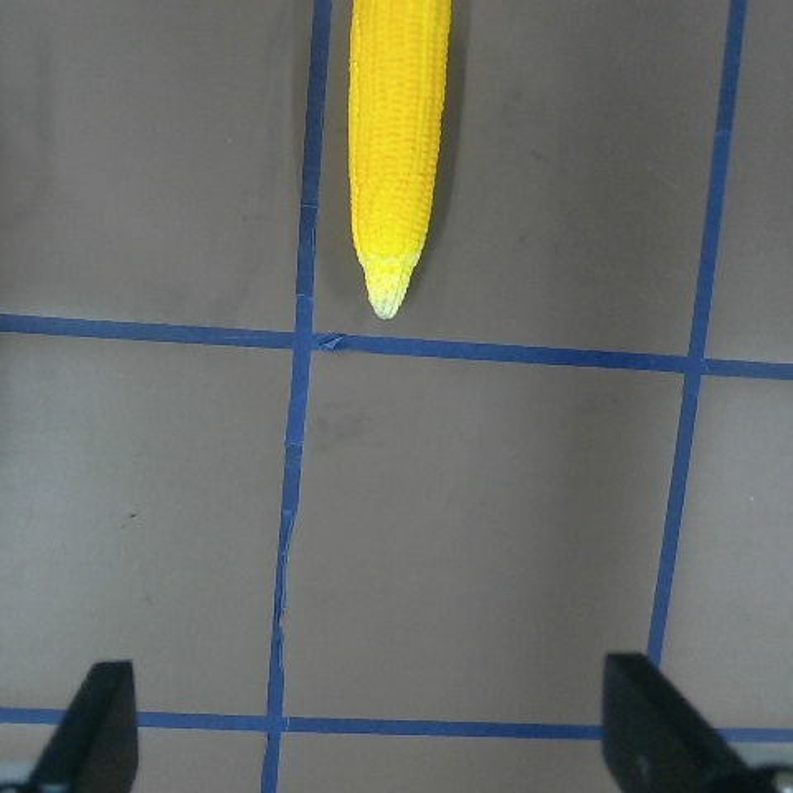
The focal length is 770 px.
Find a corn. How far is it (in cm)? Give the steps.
Location: (397, 73)
Edge pixels: (349, 154), (437, 160)
Span in the image = sqrt((437 - 349)^2 + (160 - 154)^2) = 88 px
Real span: about 4.5 cm
Depth = focal length * real span / span in the image = 770 * 4.5 / 88 = 39.4 cm
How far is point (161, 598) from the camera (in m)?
0.459
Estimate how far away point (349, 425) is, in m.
0.450
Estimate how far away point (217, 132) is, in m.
0.421
